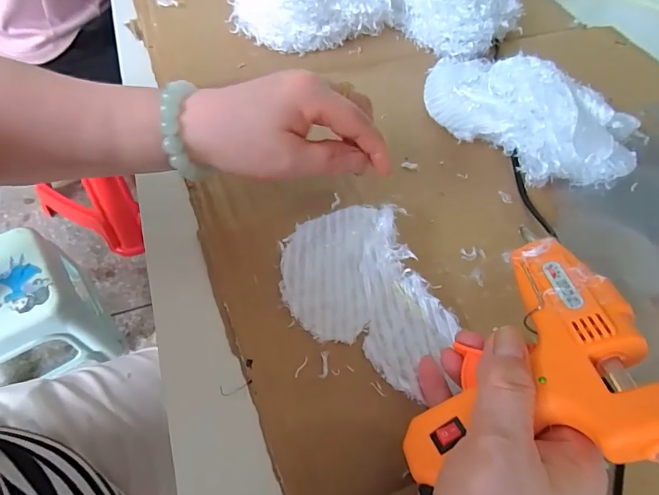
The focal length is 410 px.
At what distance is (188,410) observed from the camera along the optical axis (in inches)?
18.42

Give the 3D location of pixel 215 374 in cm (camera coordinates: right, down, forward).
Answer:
(-13.5, 15.0, 48.8)

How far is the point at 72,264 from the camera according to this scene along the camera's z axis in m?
1.049

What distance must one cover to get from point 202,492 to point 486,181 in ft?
1.361

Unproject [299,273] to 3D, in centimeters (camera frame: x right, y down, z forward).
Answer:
(-2.0, 1.7, 26.9)

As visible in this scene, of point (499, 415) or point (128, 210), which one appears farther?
point (128, 210)

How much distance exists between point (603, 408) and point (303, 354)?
148mm

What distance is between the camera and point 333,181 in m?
0.322

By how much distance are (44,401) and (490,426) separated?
0.397 meters

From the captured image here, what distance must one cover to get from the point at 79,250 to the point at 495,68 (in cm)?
119.1

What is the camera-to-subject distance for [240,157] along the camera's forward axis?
0.230 m

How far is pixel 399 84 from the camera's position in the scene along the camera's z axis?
40.6 cm

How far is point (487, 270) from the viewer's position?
0.950ft

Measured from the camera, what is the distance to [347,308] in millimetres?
261

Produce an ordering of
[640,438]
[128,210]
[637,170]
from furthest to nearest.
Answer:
1. [128,210]
2. [637,170]
3. [640,438]

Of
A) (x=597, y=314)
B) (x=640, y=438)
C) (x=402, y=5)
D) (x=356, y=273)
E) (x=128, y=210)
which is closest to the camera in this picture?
(x=640, y=438)

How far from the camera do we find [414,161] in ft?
1.141

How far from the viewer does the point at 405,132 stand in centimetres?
36.5

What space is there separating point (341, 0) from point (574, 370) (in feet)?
1.283

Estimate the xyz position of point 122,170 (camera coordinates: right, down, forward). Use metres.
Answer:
(-0.126, -0.047, 0.252)

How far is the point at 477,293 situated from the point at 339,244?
0.326ft

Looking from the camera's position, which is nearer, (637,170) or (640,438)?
(640,438)

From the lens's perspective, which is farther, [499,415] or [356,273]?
[356,273]
